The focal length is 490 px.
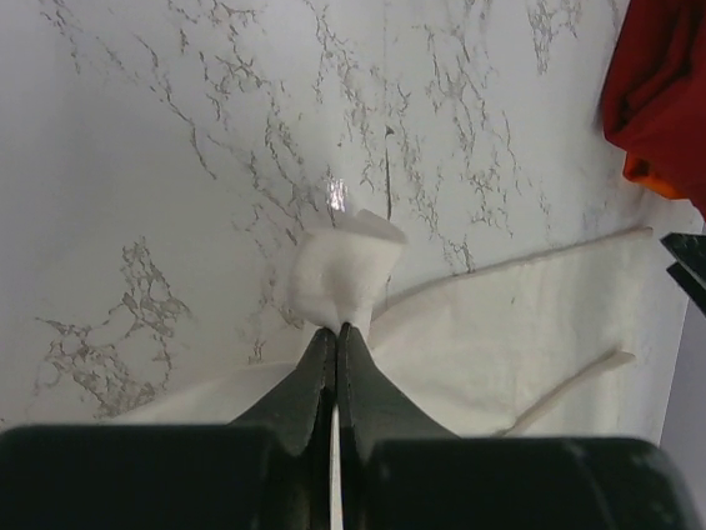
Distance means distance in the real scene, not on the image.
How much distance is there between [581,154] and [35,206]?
16.04 inches

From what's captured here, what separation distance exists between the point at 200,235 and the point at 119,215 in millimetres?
39

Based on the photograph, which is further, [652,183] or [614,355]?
[614,355]

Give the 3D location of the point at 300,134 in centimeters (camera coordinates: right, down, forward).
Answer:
(-2.9, -7.1, 26.5)

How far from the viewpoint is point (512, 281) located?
0.407 metres

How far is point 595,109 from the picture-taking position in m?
0.423

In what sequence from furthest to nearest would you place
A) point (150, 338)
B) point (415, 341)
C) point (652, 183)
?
point (652, 183)
point (415, 341)
point (150, 338)

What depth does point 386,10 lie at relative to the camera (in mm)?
280

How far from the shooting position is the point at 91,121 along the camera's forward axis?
0.205 meters

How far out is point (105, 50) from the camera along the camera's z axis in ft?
0.665

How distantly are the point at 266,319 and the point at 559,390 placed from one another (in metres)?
0.355

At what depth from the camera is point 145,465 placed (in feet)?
0.104

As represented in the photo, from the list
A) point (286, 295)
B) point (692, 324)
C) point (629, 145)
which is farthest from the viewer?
point (692, 324)

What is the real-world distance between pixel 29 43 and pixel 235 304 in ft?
0.480

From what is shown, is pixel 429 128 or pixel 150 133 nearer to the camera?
pixel 150 133

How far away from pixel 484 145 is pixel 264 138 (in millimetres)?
172

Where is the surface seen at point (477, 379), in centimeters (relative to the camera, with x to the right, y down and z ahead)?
(10.4, 9.6, 41.0)

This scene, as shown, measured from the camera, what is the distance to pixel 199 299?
0.824ft

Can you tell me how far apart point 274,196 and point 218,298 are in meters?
0.062

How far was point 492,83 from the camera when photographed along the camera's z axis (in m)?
0.343

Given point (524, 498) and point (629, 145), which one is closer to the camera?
point (524, 498)

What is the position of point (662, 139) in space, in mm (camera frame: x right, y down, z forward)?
(250, -102, 399)

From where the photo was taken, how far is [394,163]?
30.6cm
